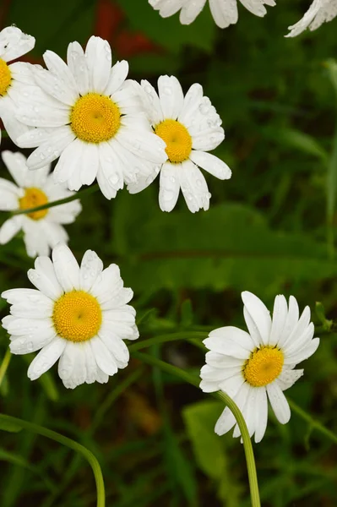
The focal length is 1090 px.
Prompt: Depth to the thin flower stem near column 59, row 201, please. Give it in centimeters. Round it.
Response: 36

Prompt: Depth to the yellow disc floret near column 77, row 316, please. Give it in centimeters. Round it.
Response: 34

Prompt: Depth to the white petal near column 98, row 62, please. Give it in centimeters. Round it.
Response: 33

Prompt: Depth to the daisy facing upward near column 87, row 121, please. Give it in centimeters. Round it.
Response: 34

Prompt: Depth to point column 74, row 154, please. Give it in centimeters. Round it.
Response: 33

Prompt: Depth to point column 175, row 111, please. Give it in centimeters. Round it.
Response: 36

